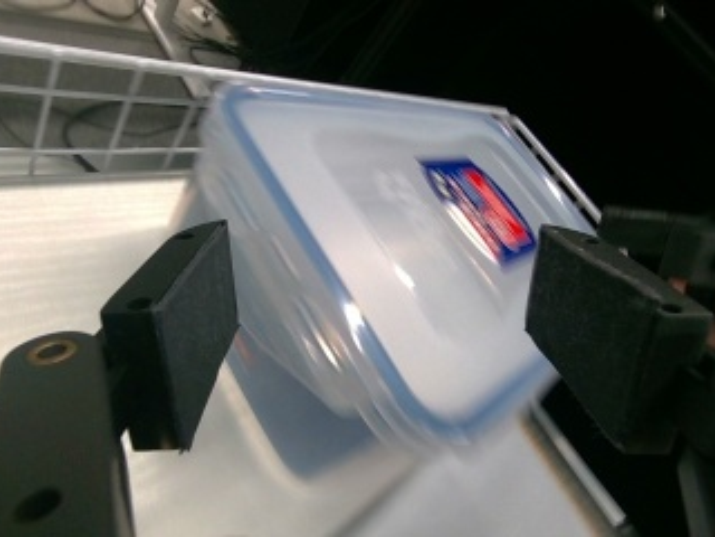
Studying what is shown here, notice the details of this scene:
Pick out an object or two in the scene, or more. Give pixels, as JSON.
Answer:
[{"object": "container", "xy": [380, 224]}]

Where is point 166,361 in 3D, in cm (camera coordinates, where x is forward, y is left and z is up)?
(7.1, 2.8, -1.4)

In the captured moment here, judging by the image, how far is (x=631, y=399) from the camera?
0.241 ft

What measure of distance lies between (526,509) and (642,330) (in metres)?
0.512

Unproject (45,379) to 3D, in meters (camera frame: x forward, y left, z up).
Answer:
(0.062, 0.041, -0.014)

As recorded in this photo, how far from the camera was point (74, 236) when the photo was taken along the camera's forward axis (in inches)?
14.71

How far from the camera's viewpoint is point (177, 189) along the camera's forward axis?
0.465 meters

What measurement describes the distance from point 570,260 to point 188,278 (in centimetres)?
6.9

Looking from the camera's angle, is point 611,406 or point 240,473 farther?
point 240,473

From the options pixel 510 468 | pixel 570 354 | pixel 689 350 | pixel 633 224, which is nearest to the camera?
pixel 689 350

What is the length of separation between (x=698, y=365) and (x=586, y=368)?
1.7 cm

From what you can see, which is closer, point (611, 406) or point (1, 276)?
point (611, 406)

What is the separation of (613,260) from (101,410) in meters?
0.082

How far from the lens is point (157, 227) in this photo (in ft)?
1.391

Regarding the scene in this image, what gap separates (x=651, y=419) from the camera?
0.074 m

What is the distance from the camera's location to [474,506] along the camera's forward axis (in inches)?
18.29

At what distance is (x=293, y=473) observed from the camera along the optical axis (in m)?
0.370

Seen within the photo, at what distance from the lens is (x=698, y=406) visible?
0.068m
